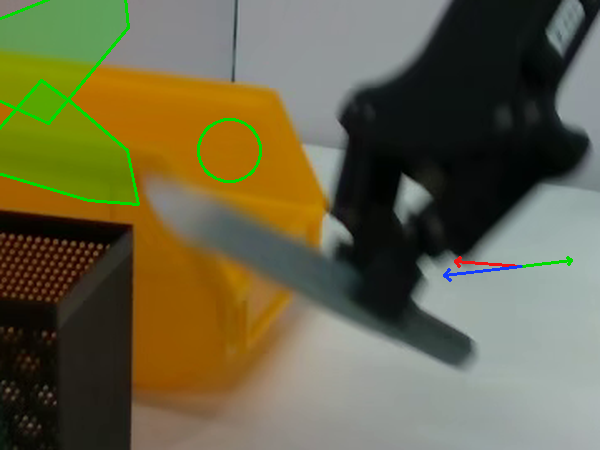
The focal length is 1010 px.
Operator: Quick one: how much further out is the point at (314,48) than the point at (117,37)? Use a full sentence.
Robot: Along the optical axis, the point at (314,48) is offset behind the point at (117,37) by 165 millimetres.
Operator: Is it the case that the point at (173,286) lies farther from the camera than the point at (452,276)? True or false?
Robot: False.
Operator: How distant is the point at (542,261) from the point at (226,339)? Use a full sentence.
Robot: The distance separating the point at (226,339) and the point at (542,261) is roughly 296 millimetres.
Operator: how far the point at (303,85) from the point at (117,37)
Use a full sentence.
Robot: As the crow flies, the point at (303,85) to the point at (117,37) is 224 millimetres.
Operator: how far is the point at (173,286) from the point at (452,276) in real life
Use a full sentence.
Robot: The point at (173,286) lies at a distance from the point at (452,276) of about 241 millimetres.
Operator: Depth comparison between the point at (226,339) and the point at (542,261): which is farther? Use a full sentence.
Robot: Comparing the point at (226,339) with the point at (542,261), the object at greater depth is the point at (542,261).
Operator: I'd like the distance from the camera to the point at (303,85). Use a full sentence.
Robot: The distance from the camera to the point at (303,85) is 920 millimetres.
